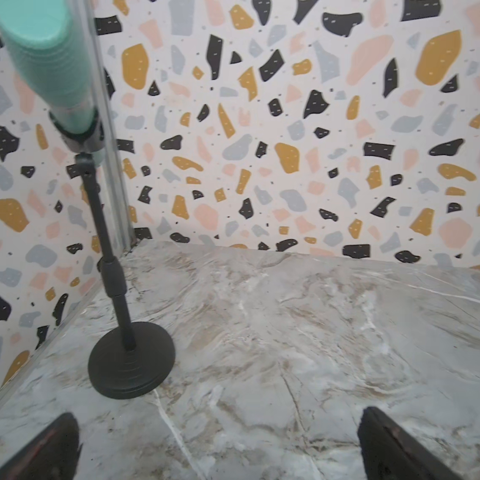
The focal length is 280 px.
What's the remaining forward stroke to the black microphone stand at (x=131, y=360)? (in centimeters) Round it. 22
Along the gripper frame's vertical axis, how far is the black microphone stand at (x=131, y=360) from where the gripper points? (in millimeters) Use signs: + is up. -178
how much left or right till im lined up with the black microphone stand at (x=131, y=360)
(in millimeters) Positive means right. -108
